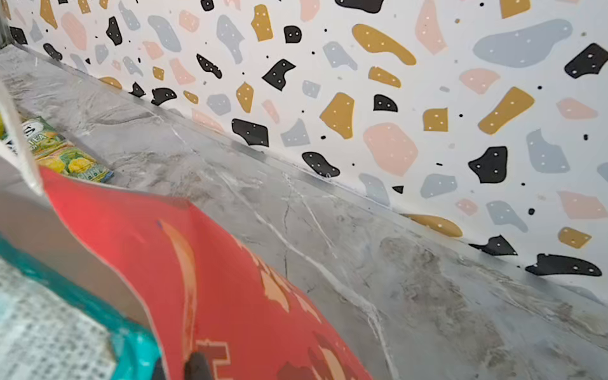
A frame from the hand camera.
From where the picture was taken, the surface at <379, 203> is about 56.9 centimetres away.
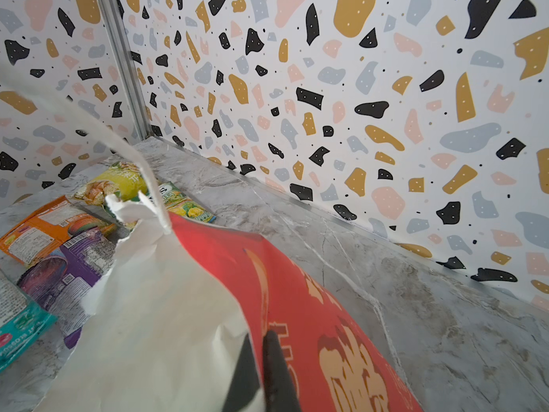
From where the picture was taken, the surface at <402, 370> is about 34.5 centimetres away.
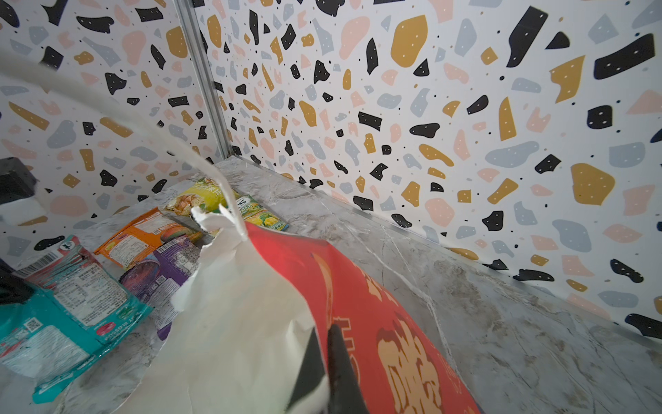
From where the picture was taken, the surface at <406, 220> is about 53.1 centimetres away.
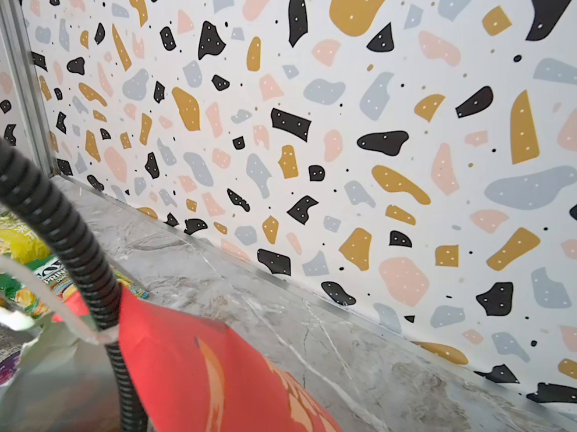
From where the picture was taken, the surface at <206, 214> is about 61.4 centimetres away.
